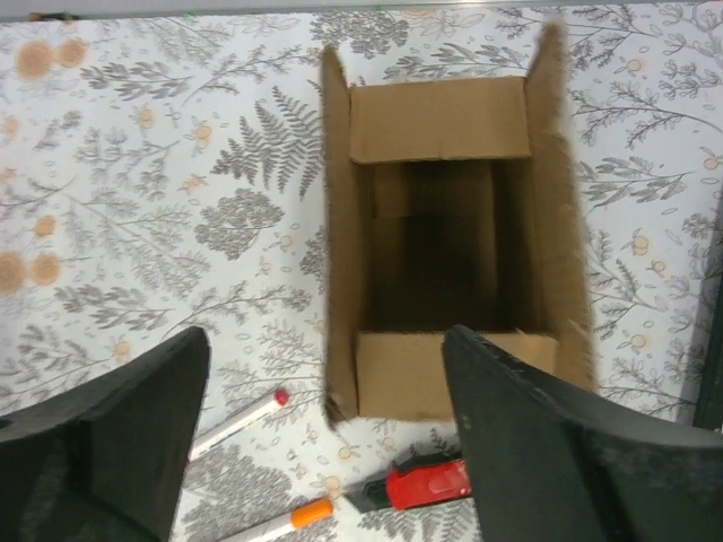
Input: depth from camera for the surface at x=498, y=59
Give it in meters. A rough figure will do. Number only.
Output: 0.39
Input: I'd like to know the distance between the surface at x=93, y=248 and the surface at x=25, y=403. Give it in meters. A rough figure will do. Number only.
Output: 0.15
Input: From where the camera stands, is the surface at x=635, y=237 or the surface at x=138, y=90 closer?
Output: surface at x=635, y=237
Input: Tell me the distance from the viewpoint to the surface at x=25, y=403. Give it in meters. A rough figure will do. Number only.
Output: 0.40
